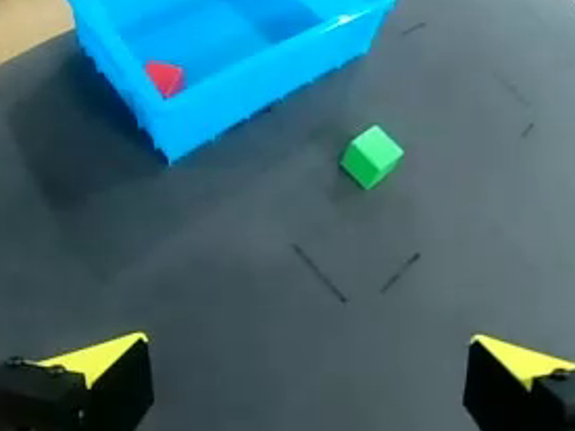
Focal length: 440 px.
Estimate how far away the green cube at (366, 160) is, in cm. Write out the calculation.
True size: about 3.8 cm
Edge pixels: (353, 174), (389, 138)
Size in pixels = sqrt((389 - 353)^2 + (174 - 138)^2) = 51 px
Distance = focal length * true size / size in pixels = 440 * 3.8 / 51 = 32.8 cm
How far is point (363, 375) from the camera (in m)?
0.258
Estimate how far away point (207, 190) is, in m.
0.299
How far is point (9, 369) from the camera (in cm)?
6.5
